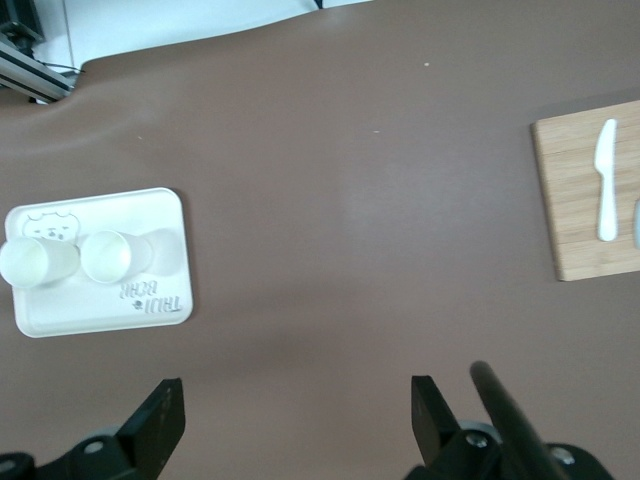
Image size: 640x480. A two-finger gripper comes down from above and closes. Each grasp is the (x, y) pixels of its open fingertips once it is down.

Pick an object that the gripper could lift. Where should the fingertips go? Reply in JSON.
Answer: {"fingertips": [[118, 226], [122, 284]]}

